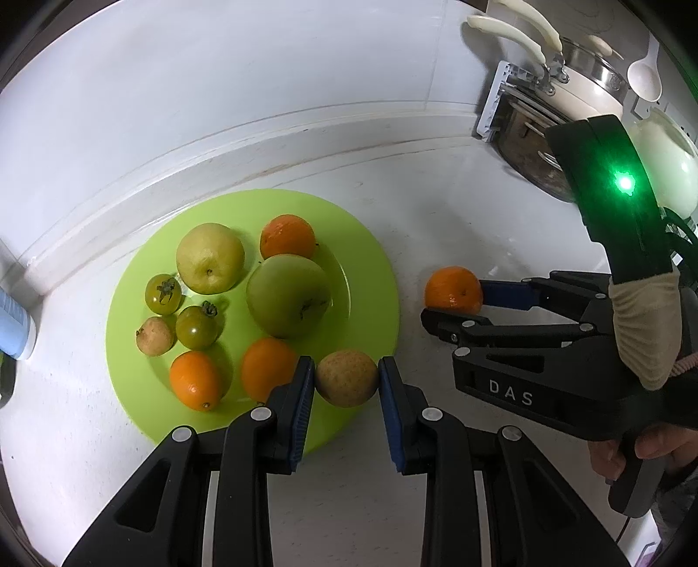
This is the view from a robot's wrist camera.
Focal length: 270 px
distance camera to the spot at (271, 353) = 13.4 centimeters
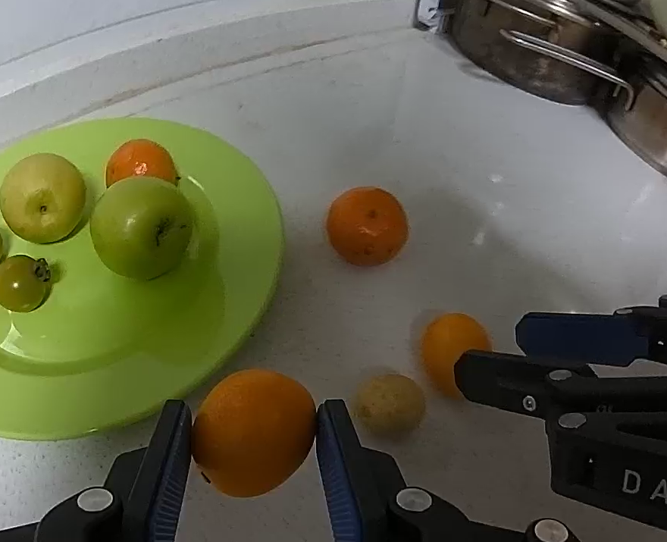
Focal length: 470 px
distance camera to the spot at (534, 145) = 37.5 centimeters
